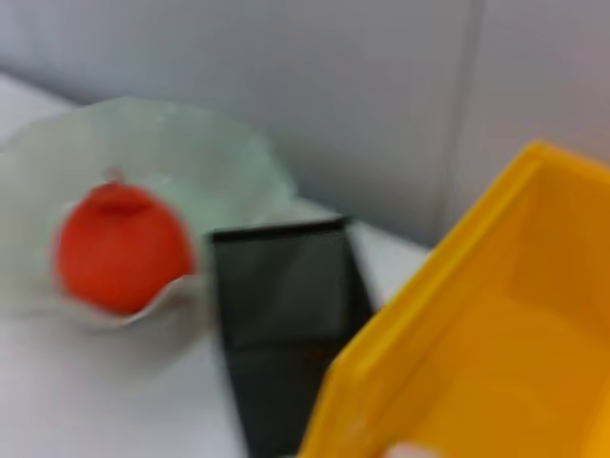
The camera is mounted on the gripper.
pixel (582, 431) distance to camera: 12.9 inches
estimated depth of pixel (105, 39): 19.0 inches
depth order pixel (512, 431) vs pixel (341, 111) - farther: pixel (341, 111)
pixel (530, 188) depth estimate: 12.8 inches
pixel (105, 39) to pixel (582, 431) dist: 17.7 inches
